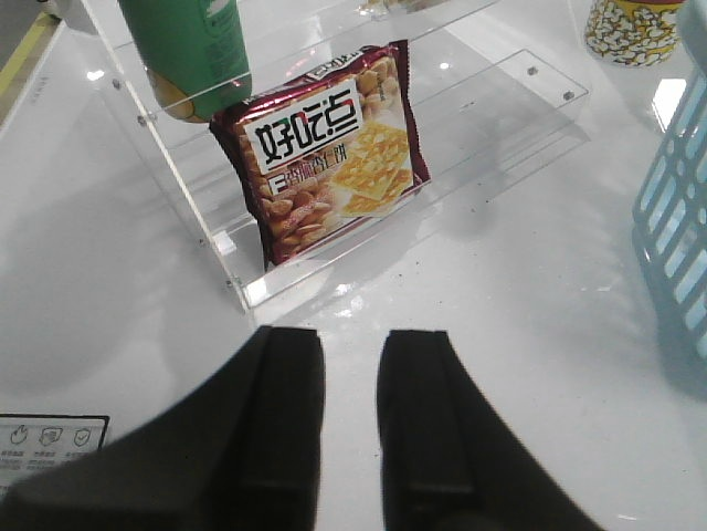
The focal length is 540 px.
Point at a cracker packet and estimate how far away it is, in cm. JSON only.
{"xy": [323, 148], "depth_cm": 36.0}
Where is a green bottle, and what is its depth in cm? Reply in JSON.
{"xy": [190, 44], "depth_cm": 31.6}
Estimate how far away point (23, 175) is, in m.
0.477
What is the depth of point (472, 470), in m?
0.072
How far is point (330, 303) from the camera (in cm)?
39.4
